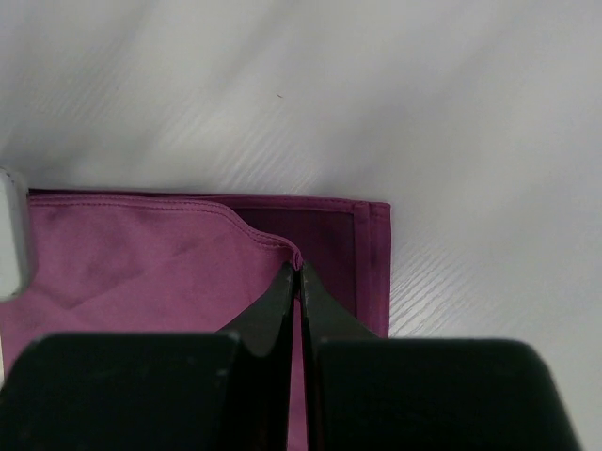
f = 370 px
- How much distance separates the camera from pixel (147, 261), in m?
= 0.224
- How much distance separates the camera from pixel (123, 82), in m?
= 0.214
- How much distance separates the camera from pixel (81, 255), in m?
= 0.230
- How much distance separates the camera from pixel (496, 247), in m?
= 0.198
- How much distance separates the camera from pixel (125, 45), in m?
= 0.211
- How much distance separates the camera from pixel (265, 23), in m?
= 0.198
